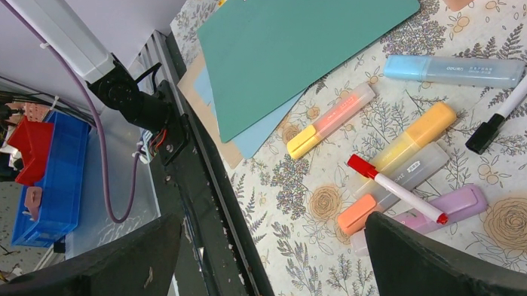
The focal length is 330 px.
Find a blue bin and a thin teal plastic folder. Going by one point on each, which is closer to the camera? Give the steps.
Blue bin: pixel (39, 232), depth: about 76.6 cm
Thin teal plastic folder: pixel (277, 39), depth: about 46.8 cm
Depths: 46.8 < 76.6
Closer: thin teal plastic folder
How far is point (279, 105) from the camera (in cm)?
43.7
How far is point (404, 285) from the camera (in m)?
0.104
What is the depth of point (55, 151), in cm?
80.9
